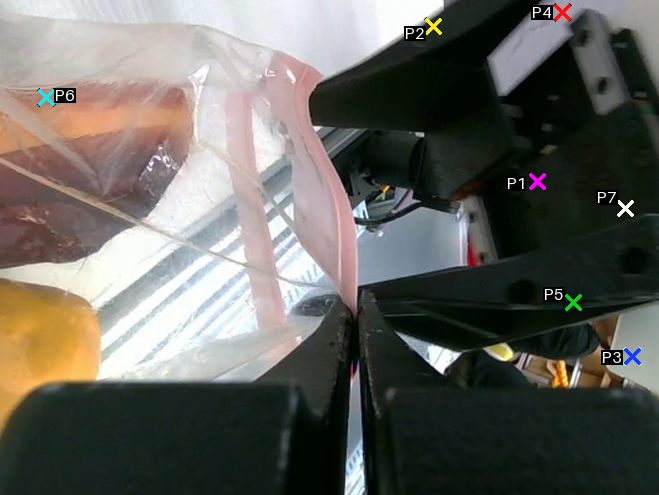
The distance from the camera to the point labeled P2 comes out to 0.187 m.
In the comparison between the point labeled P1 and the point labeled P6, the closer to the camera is the point labeled P1.
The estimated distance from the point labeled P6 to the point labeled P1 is 0.269 m.
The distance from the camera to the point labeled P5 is 0.143 m.
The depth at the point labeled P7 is 0.149 m.
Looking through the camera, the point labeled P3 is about 1.007 m away.
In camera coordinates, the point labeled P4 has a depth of 0.640 m.
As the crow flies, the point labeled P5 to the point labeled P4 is 0.653 m.
